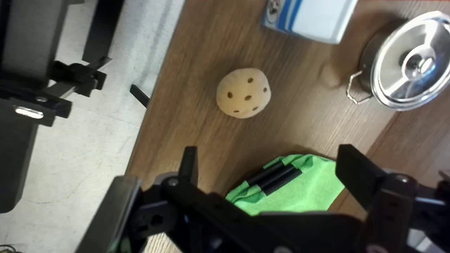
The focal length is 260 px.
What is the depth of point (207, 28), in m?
0.25
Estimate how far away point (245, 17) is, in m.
0.25
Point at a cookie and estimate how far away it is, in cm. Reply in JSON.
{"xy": [243, 93], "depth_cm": 25.4}
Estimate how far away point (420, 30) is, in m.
0.25
